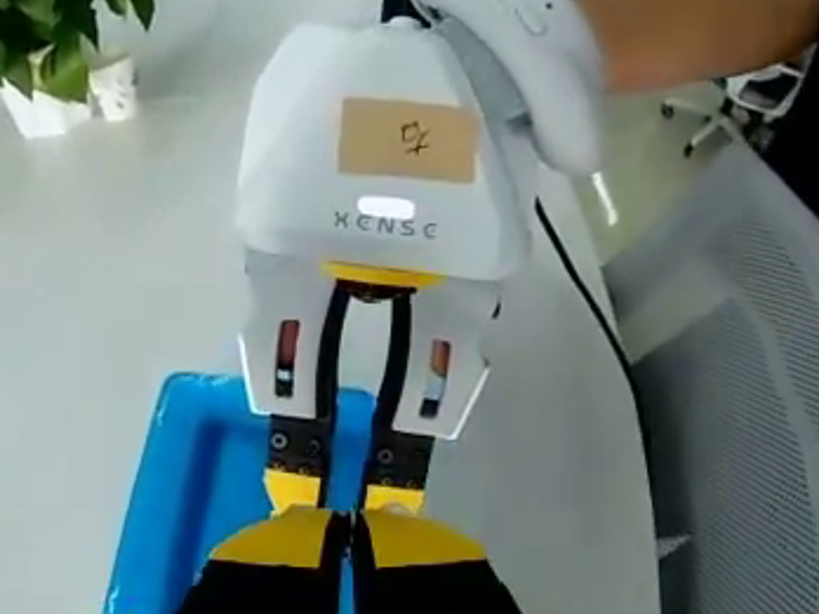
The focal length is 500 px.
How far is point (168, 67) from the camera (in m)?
0.65
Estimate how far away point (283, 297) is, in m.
0.16
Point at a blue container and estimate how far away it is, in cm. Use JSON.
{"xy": [201, 490], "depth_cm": 27.5}
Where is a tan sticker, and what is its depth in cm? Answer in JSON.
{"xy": [389, 137], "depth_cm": 8.8}
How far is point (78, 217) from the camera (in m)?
0.44
